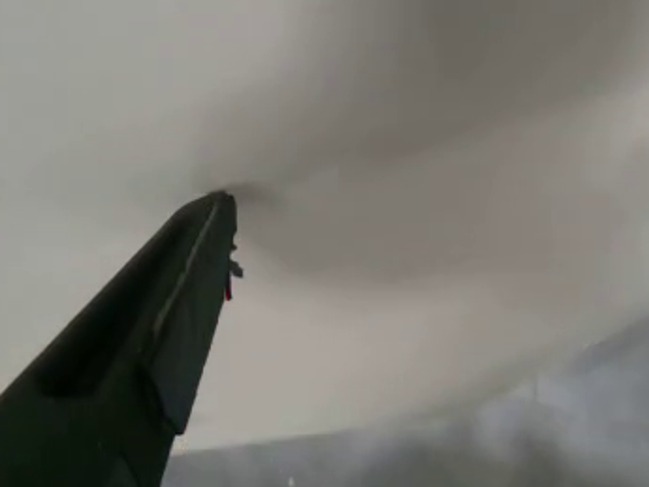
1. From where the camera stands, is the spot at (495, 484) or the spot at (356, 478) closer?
The spot at (495, 484), I think.
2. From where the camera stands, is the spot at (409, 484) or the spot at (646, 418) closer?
The spot at (646, 418), I think.
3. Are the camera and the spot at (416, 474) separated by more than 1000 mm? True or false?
false
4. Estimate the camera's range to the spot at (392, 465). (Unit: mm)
Approximately 753 mm.
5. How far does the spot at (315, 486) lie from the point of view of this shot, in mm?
It's about 814 mm away.
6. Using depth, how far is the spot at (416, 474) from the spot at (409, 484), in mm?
About 15 mm apart.
